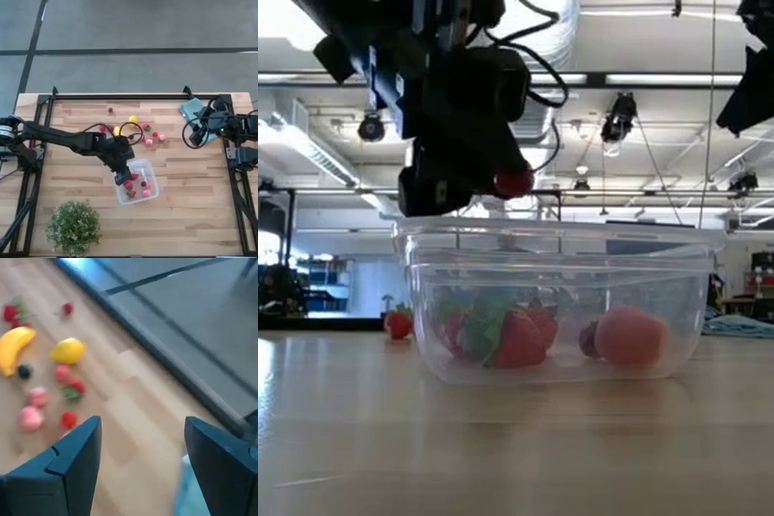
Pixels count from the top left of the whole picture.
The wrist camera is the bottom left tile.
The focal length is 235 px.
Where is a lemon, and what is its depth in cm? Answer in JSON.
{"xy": [67, 350], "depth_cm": 38.5}
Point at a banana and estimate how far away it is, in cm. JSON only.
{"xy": [12, 347], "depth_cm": 37.8}
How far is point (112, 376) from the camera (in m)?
0.41
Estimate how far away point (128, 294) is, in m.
2.07
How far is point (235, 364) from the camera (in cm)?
181.3
